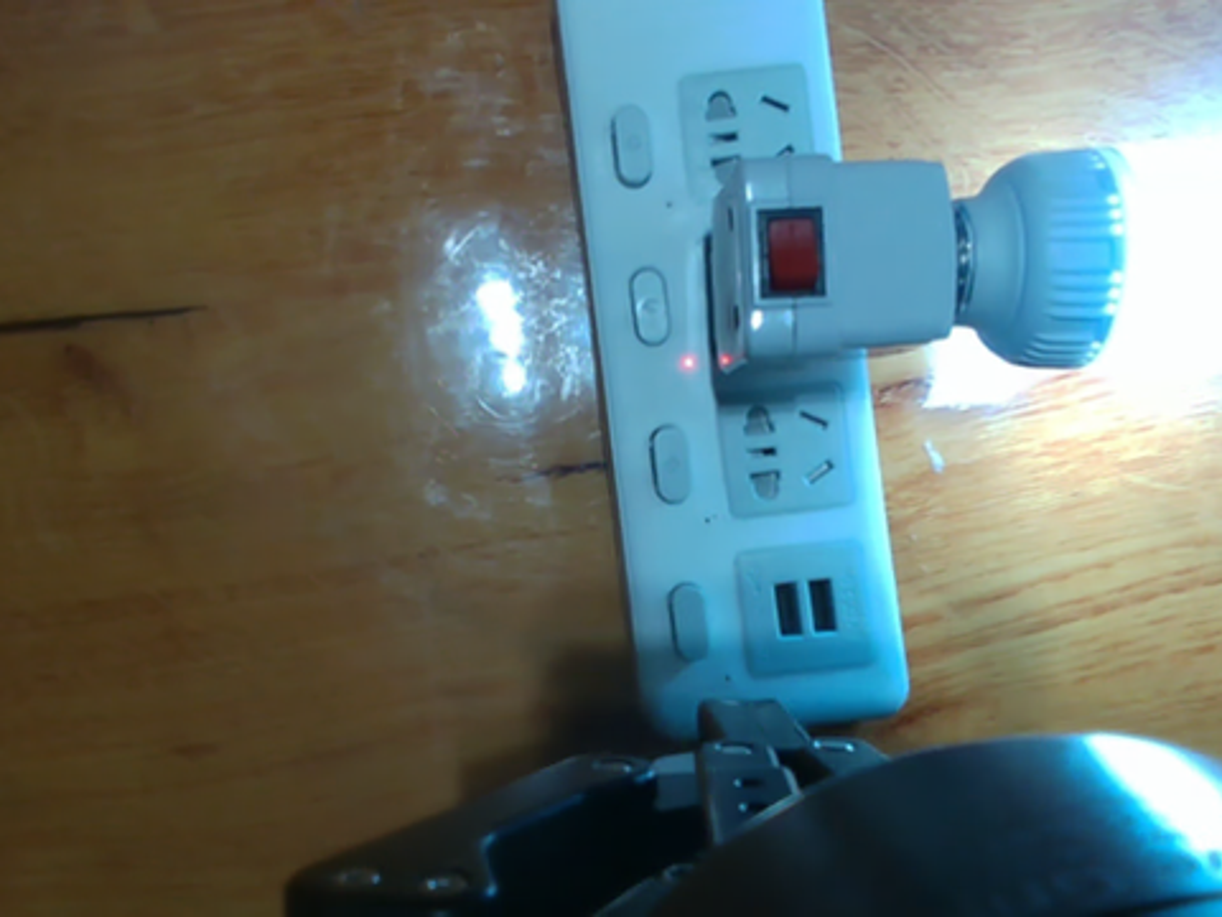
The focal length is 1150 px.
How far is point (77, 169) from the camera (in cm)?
33.8
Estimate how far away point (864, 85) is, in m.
0.335
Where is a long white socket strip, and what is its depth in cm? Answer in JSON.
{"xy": [759, 587], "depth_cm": 30.4}
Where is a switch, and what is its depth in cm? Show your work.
Position in the image: (793, 227)
Edges: (792, 213), (795, 294)
Apparent span = sqrt((795 - 792)^2 + (294 - 213)^2) = 81 px
True span: about 1.7 cm
Distance = focal length * true span / apparent span = 1150 * 1.7 / 81 = 24.1 cm
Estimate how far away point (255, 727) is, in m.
0.335
